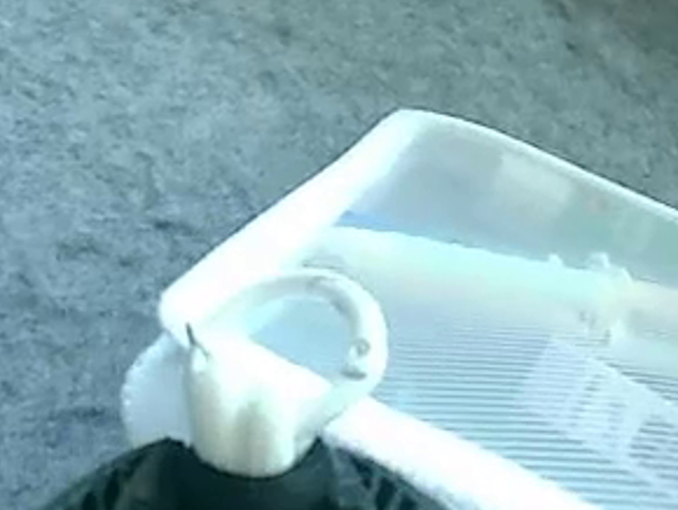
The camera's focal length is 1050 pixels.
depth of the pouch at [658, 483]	0.255 m
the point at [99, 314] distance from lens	0.260 m
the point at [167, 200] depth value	0.288 m
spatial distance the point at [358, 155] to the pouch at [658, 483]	0.121 m
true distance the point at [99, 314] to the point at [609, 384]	0.129 m
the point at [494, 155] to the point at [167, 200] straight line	0.099 m
